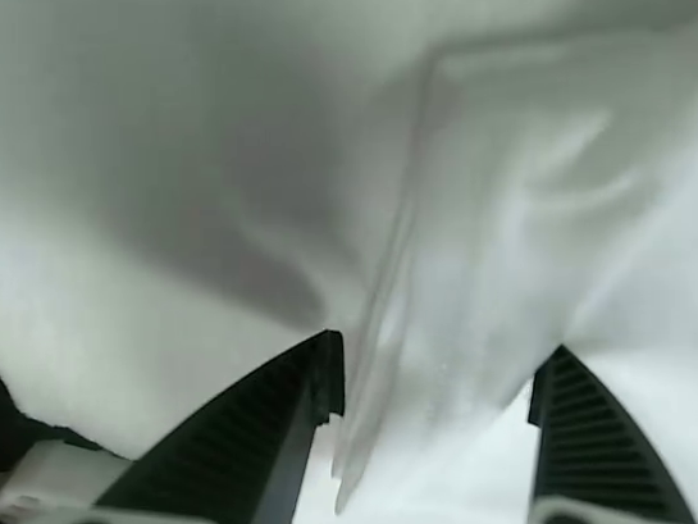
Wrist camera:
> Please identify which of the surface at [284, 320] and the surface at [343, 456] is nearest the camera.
The surface at [284, 320] is the nearer one.
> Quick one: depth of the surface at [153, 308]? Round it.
13 centimetres from the camera.
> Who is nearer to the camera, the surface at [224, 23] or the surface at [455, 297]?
The surface at [224, 23] sits closer.
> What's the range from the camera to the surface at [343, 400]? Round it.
It's 13 centimetres away.
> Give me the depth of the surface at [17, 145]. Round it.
It's 11 centimetres away.
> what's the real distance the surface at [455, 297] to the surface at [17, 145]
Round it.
That's roughly 9 centimetres.
